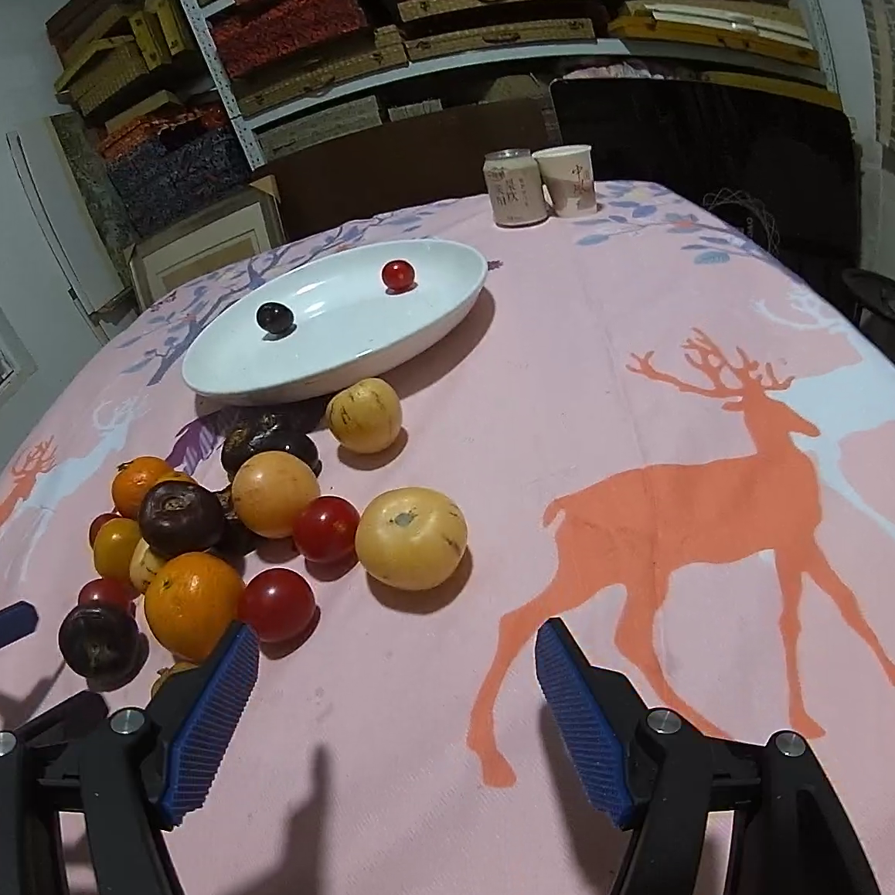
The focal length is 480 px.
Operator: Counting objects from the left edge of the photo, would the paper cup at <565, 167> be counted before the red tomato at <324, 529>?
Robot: No.
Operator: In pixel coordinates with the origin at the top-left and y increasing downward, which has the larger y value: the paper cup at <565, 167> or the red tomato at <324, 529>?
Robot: The red tomato.
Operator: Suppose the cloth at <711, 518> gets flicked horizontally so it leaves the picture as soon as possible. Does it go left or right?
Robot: Right.
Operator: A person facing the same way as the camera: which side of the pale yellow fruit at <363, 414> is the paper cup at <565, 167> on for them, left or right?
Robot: Right.
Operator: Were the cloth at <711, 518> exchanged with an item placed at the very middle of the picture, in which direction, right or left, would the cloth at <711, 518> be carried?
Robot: Left.
